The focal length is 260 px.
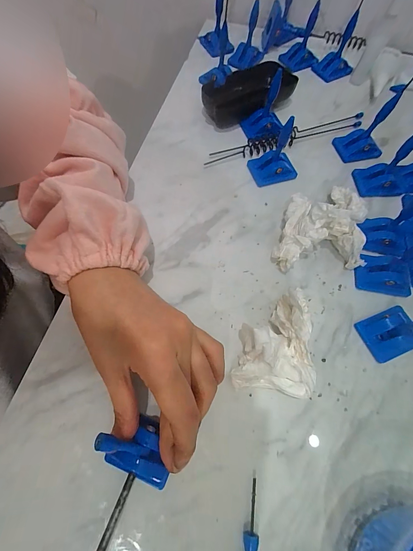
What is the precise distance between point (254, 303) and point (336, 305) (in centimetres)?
7.0

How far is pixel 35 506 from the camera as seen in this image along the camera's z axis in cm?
15.8

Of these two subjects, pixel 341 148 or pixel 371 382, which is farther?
pixel 341 148

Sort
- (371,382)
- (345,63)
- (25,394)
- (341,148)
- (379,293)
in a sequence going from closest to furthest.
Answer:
(25,394)
(371,382)
(379,293)
(341,148)
(345,63)

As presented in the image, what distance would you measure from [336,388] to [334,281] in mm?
90

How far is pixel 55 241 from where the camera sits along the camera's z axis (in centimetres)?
17.4

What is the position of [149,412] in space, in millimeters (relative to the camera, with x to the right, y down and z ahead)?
(-42, 100, 187)

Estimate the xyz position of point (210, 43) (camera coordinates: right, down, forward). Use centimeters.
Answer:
(0.4, -31.9, 37.6)

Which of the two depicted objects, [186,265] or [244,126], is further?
[244,126]

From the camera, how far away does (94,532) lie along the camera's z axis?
0.155 metres

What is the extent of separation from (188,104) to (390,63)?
0.857ft

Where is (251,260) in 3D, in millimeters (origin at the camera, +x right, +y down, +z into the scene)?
(40, -13, 244)

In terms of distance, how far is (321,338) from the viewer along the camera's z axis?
0.218 metres

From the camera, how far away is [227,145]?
297 millimetres

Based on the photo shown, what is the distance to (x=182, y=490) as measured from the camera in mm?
167

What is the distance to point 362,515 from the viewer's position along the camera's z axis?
170 mm

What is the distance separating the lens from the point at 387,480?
18.0 cm

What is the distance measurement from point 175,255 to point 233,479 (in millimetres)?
176

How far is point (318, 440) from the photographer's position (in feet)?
0.611

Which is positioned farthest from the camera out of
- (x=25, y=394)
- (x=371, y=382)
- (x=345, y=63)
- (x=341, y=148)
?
(x=345, y=63)

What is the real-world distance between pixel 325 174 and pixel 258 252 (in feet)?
0.408

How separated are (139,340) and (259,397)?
109 millimetres

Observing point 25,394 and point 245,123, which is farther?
point 245,123
